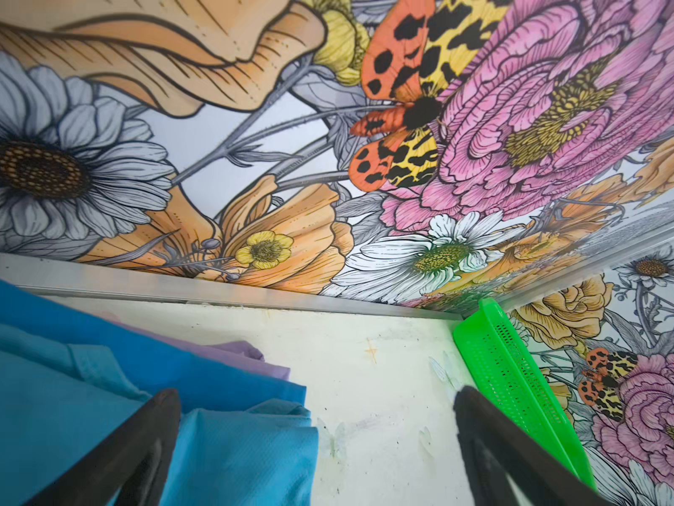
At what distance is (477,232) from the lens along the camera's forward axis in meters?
0.412

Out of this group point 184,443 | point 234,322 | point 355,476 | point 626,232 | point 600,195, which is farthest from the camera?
point 626,232

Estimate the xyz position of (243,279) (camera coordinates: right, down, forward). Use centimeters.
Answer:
(-10.5, 2.7, 31.0)

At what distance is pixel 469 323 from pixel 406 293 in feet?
0.761

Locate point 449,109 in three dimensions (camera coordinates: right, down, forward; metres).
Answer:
(0.080, -0.097, 0.206)

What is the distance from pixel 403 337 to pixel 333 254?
0.255m

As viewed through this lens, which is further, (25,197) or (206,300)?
(206,300)

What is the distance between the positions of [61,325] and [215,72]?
0.140 m

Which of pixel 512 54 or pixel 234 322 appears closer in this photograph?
pixel 512 54

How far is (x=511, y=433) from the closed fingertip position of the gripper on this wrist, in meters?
0.055

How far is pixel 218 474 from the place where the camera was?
0.131m

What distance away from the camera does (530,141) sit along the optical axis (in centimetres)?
27.3

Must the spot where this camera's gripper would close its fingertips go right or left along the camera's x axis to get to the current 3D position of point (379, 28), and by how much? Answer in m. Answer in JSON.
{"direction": "right", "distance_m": 0.029}

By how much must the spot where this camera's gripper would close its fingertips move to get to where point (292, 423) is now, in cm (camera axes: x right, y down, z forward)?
(-1.9, 4.3, 6.9)

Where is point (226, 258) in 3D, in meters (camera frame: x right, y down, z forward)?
(-0.108, 0.005, 0.267)

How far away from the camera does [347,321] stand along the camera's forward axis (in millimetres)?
400

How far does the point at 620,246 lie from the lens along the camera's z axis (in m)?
0.745

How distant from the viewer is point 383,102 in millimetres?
182

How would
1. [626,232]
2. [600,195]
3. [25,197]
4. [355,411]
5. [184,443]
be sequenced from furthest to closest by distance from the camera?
[626,232]
[600,195]
[355,411]
[25,197]
[184,443]

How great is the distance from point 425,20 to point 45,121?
0.643 feet

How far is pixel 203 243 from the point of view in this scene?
0.239 m

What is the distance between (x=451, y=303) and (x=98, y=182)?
76.9 centimetres

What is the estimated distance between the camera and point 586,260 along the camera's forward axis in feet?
2.565

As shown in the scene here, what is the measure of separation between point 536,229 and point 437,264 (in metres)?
0.169

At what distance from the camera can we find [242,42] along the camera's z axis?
128 mm

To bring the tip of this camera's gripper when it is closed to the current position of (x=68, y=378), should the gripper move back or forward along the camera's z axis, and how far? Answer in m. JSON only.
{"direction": "forward", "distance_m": 0.020}

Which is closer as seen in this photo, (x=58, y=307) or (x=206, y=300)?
(x=58, y=307)
